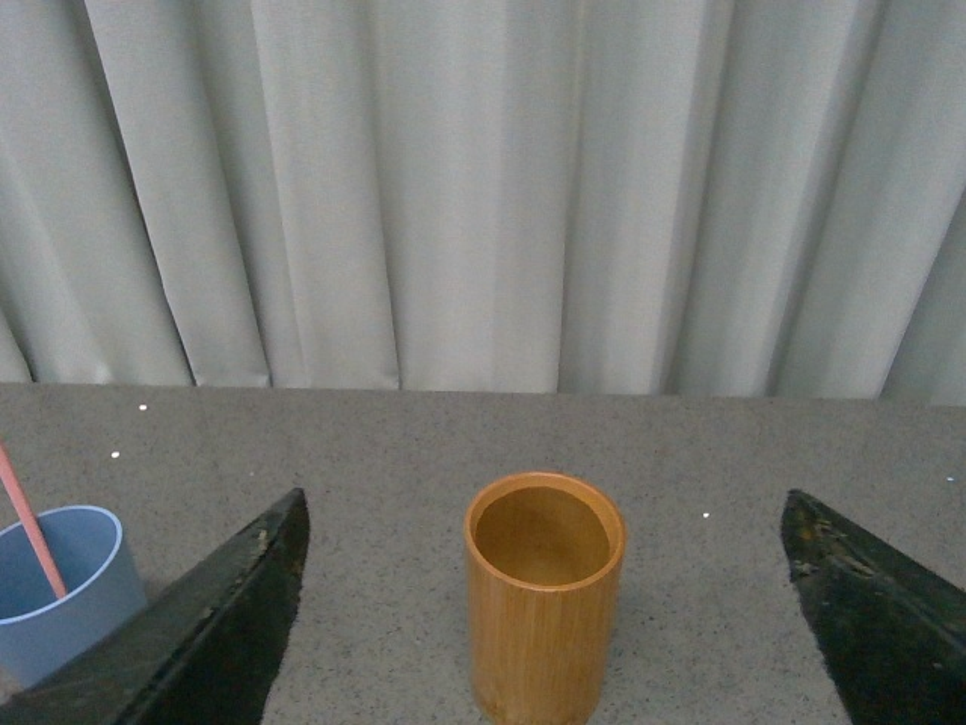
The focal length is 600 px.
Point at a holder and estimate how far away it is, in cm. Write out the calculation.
Pixel: (544, 610)
Edges: (468, 598), (616, 598)
Apparent span = 616 - 468 = 148 px
True span ≈ 7.5 cm
Distance = focal length · true span / apparent span = 600 · 7.5 / 148 = 30.4 cm
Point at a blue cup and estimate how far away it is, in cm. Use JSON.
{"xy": [85, 617], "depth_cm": 30.9}
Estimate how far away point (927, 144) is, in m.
0.528
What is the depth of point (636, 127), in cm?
53.1
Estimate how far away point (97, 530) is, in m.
0.351
